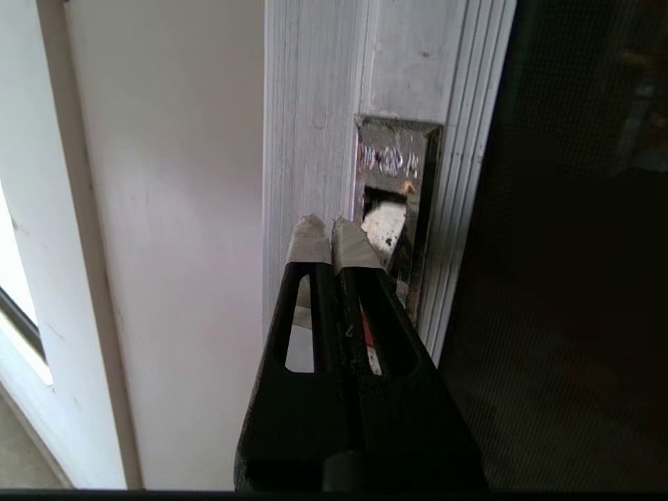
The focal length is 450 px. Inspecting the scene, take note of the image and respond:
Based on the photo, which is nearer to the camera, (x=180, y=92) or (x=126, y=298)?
(x=180, y=92)

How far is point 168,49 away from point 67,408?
1.106 meters

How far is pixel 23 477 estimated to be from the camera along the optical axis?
1.538 m

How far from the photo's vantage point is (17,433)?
1702mm

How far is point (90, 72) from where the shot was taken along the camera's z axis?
61.5 cm

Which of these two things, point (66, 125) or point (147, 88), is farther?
point (66, 125)

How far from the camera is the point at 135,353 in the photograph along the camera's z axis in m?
0.821

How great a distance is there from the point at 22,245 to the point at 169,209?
0.678 m

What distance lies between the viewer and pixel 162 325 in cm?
70.7

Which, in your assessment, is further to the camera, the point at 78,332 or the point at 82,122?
the point at 78,332

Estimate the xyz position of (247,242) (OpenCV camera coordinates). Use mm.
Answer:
(-98, -9, 504)

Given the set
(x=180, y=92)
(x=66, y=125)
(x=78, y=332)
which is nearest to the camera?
(x=180, y=92)

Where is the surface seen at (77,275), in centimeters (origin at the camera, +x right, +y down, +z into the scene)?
(-49.3, 4.9, 82.9)

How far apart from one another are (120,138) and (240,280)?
0.921 feet

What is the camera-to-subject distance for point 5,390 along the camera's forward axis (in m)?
1.810

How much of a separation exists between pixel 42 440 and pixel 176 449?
1137mm

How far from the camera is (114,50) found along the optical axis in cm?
55.6

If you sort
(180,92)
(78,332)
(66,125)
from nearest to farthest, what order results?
1. (180,92)
2. (66,125)
3. (78,332)

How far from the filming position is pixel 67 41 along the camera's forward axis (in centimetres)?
63.5

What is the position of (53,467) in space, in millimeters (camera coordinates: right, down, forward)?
(-1013, 786, 1542)

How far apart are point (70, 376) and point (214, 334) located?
0.703 metres

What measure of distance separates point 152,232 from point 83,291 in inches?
12.26

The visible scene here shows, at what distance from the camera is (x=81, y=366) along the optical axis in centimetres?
97.4
